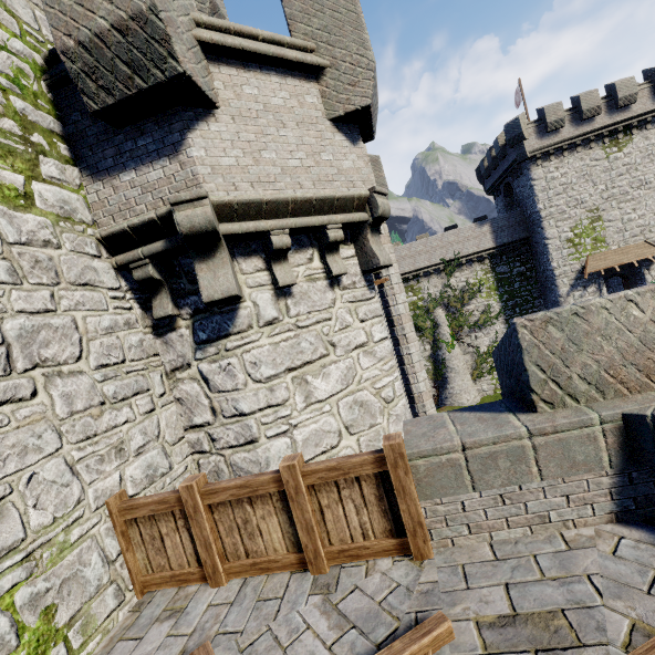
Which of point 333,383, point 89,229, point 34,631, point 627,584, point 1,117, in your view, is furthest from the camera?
point 333,383

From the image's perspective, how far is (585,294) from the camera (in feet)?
94.8

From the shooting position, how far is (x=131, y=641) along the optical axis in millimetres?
3489

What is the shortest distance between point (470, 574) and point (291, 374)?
3517mm

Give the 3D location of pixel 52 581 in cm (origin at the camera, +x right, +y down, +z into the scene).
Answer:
(-257, 238, 333)

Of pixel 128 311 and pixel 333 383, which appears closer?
pixel 128 311

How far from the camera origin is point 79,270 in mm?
4590

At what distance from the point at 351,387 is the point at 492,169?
3603 centimetres

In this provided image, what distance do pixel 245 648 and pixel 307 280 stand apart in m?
4.71

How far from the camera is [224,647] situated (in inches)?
121

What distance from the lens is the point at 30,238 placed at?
4080 millimetres

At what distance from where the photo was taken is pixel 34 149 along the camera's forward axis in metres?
4.46

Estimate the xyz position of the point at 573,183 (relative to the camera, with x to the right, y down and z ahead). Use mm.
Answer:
(19936, -11637, 28386)

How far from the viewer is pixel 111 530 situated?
13.2 feet

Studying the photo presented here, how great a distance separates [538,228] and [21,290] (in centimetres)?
3421

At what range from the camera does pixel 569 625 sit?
96.4 inches

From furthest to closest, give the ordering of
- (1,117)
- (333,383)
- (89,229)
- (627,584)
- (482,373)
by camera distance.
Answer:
(482,373)
(333,383)
(89,229)
(1,117)
(627,584)

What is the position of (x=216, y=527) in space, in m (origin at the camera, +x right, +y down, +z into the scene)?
(-1.24, 2.25, 3.96)

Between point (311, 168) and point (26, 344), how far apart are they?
448 centimetres

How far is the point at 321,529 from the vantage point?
372 cm

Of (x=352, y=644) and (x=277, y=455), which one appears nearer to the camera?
(x=352, y=644)

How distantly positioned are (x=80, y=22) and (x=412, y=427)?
5.97m

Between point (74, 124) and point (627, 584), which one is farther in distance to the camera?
point (74, 124)
